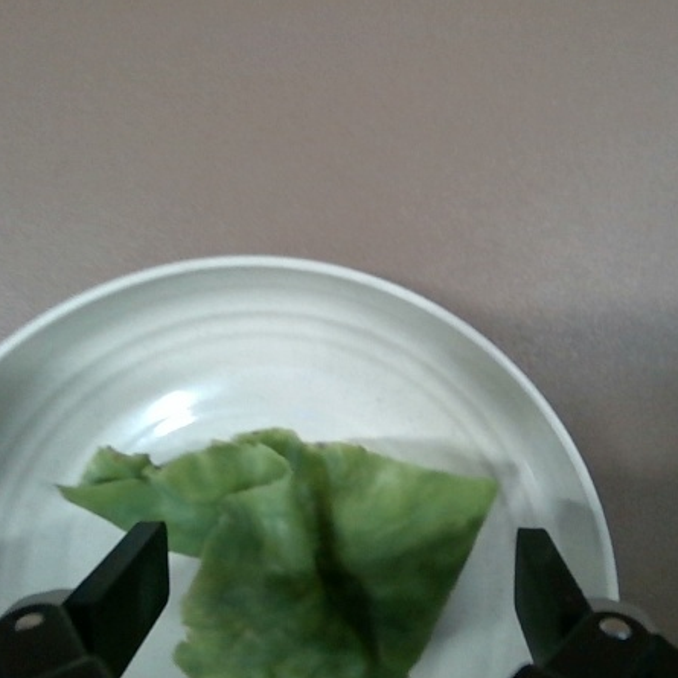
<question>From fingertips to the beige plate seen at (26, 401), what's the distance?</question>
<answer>9.6cm</answer>
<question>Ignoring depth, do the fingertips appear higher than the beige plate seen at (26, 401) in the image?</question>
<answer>no</answer>
